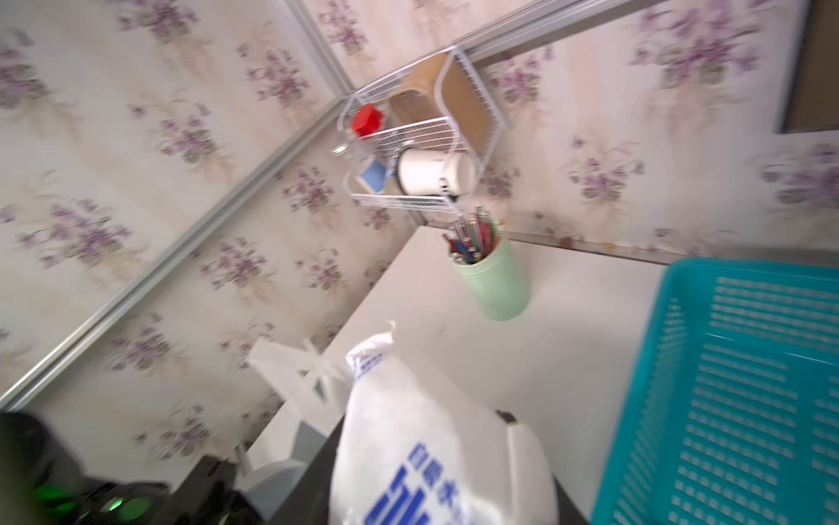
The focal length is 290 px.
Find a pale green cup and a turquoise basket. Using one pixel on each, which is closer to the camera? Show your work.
Pale green cup: pixel (494, 278), depth ≈ 49.0 cm
Turquoise basket: pixel (726, 445), depth ≈ 32.1 cm
Depths: 32.1 < 49.0
Closer to the camera: turquoise basket
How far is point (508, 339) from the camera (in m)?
0.534
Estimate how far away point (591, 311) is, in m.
0.491
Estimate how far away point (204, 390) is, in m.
0.657
